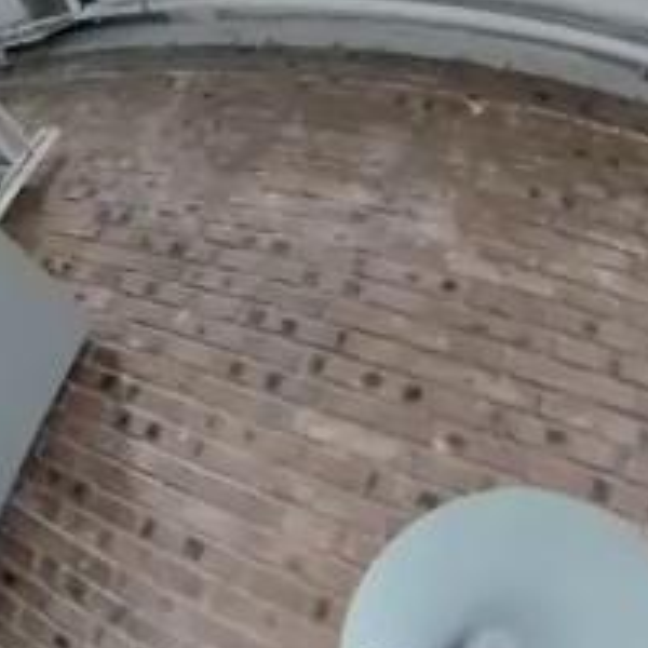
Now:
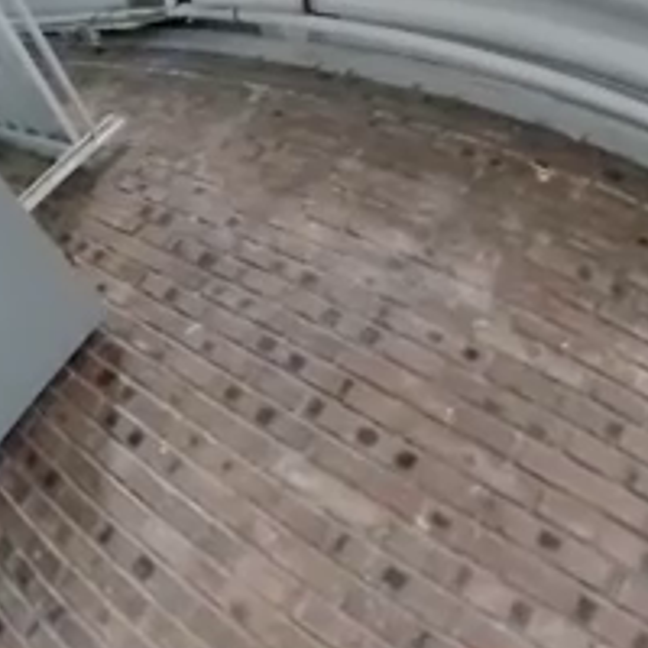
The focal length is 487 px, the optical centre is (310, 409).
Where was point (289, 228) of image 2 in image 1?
[250, 202]
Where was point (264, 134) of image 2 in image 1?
[200, 117]
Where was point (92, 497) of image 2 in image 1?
[125, 496]
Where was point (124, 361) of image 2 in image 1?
[122, 362]
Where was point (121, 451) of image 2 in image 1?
[142, 447]
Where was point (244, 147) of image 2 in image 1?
[184, 133]
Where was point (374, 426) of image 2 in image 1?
[376, 369]
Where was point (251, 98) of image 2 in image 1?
[177, 85]
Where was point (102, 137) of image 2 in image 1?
[39, 152]
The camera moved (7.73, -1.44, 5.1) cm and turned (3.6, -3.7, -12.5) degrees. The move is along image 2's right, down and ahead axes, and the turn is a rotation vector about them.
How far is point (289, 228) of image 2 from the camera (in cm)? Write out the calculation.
In image 1: (250, 202)
Lens distortion: too large to triangulate
Estimated depth ≈ 108.1 cm
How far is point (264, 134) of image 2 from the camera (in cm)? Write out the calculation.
In image 1: (200, 117)
Lens distortion: too large to triangulate
Estimated depth ≈ 125.8 cm
